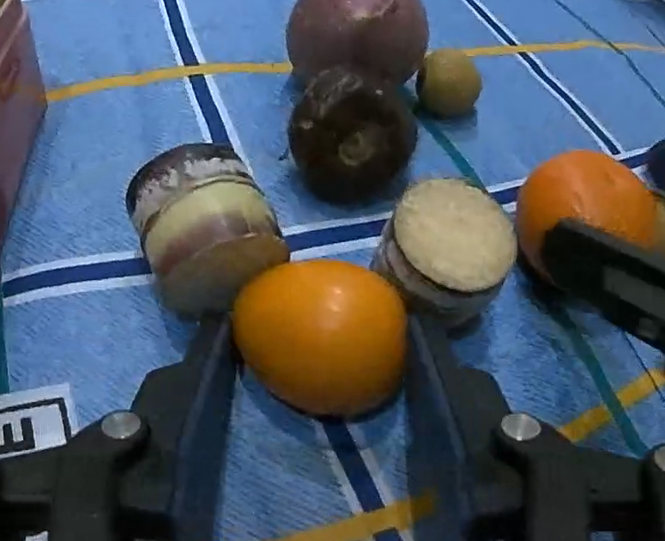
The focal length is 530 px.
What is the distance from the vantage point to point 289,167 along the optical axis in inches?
6.38

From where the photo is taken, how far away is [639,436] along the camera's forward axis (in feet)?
0.43

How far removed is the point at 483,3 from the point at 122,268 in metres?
0.23

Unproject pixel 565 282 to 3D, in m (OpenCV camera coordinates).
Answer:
(0.059, 0.005, 0.126)

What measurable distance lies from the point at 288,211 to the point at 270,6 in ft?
0.38

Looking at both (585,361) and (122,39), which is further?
(122,39)

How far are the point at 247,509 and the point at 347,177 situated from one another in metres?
0.09

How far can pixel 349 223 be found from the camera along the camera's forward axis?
0.512ft

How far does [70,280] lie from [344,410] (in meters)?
0.08

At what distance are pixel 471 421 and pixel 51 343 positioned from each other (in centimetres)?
9.9

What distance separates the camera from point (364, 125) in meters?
0.15

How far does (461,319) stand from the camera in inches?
5.12

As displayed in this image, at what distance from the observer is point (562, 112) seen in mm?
205

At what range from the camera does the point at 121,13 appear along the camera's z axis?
19.4cm

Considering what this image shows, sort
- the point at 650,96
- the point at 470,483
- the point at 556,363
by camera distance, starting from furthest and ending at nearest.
the point at 650,96 → the point at 556,363 → the point at 470,483

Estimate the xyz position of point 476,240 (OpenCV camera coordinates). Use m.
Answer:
(0.035, -0.007, 0.125)

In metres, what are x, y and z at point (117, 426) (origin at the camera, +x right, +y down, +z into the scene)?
(-0.035, 0.027, 0.079)

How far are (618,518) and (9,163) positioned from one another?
169 mm

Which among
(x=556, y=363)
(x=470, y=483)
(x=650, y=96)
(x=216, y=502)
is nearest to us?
(x=470, y=483)

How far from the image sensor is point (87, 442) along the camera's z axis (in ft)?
0.25

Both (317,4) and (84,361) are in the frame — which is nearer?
(84,361)

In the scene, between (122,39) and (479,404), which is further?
(122,39)

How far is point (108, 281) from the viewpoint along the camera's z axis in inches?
5.16
